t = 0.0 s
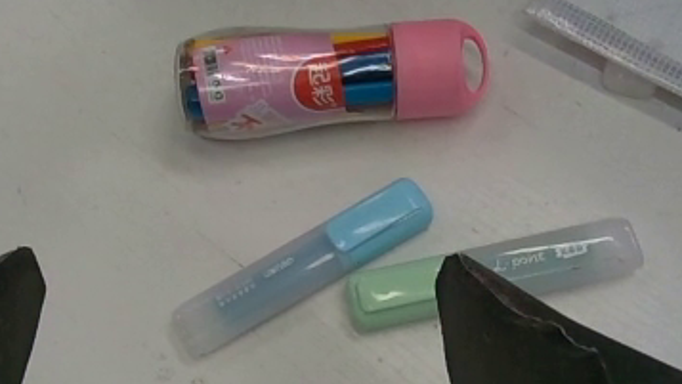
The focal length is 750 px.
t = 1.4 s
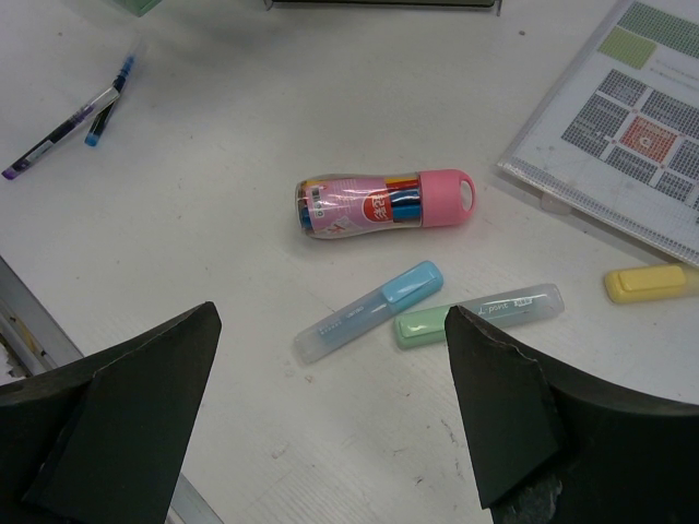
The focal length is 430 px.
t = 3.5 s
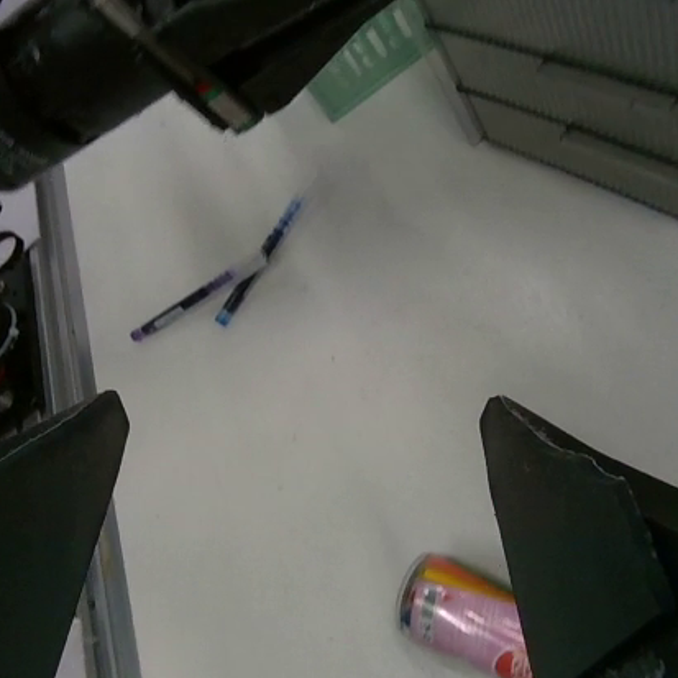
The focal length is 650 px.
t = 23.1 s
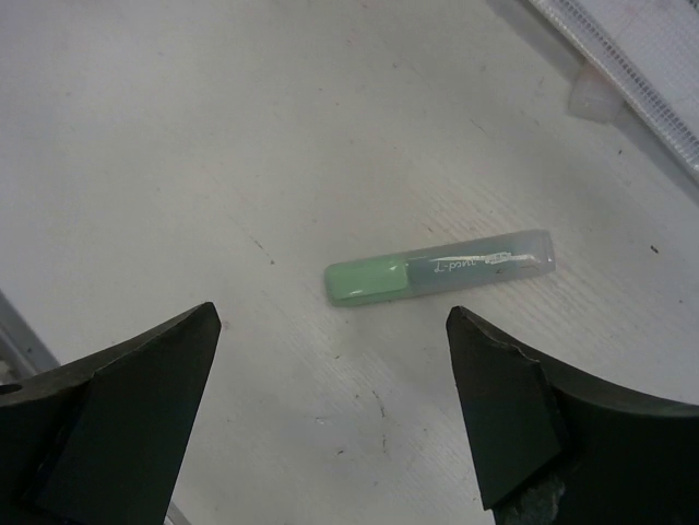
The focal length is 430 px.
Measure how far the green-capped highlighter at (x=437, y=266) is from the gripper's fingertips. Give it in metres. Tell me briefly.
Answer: 0.09 m, roughly.
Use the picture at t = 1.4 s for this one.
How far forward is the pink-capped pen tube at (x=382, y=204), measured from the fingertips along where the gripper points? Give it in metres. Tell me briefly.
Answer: 0.15 m more.
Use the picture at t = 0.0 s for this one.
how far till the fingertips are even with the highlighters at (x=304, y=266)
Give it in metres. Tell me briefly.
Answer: About 0.09 m.
